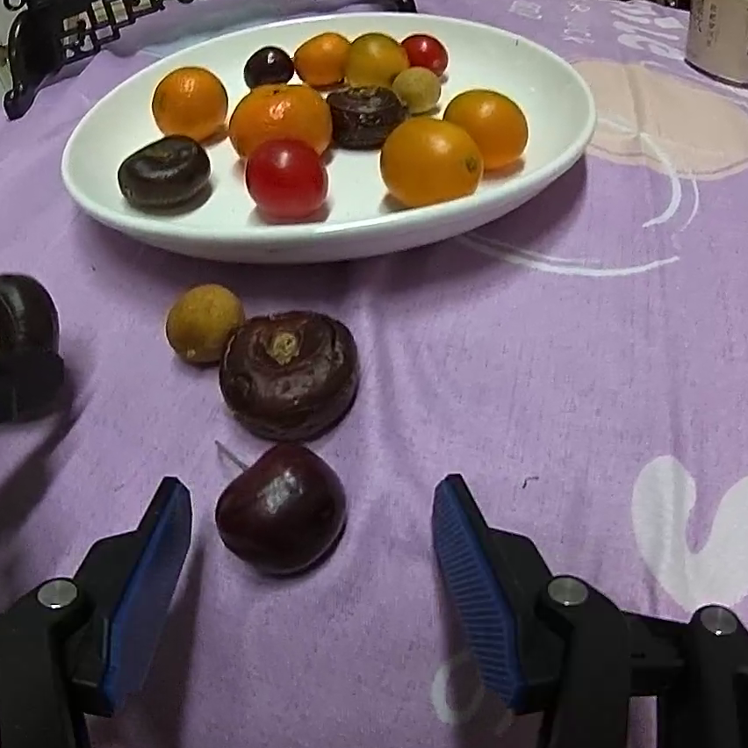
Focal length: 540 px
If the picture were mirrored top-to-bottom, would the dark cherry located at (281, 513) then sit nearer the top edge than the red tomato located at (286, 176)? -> Yes
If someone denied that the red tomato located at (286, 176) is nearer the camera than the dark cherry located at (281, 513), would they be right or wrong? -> Right
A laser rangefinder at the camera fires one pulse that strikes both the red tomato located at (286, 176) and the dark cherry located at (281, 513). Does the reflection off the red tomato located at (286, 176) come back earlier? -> No
